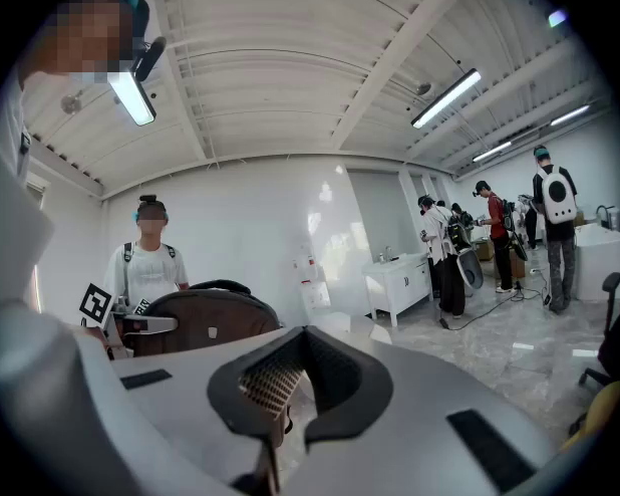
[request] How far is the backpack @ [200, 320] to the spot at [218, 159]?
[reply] ~2.19 meters.
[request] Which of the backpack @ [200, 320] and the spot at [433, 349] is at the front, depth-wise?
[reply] The backpack @ [200, 320].
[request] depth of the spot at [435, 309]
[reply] ~1.71 meters.
